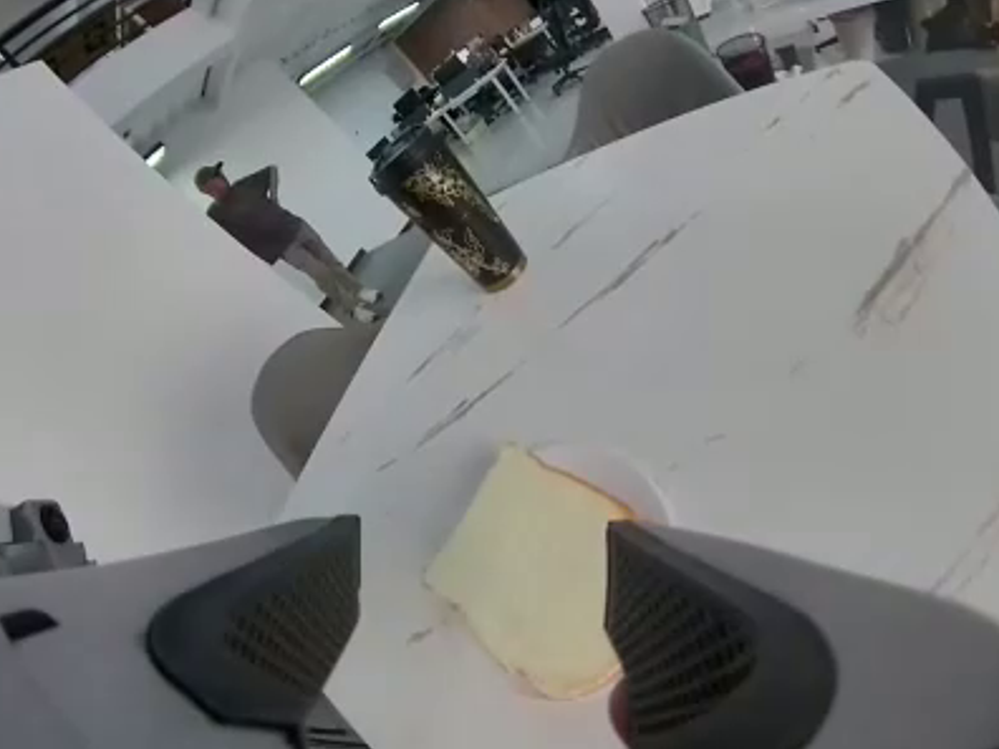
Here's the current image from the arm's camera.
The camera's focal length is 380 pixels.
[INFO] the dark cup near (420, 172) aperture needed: 3 in
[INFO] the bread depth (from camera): 9 in
